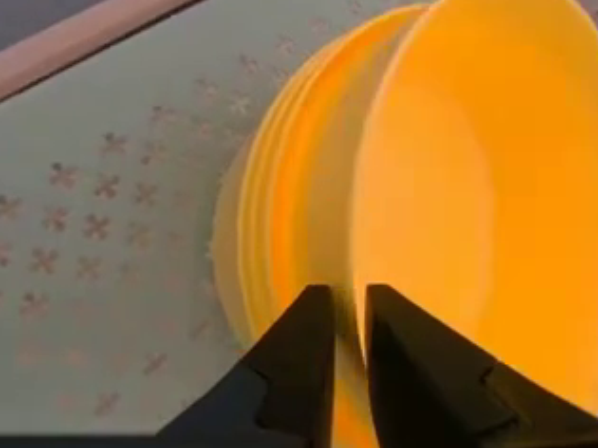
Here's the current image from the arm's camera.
From the lens, the point at 534,437 is about 0.059 metres away.
The point at 583,133 and the point at 61,293 sit about 0.150 metres from each other.
Looking through the camera, the point at 61,293 is about 0.158 metres away.
Of the point at 183,285 and the point at 340,228, the shallower in depth is the point at 340,228.
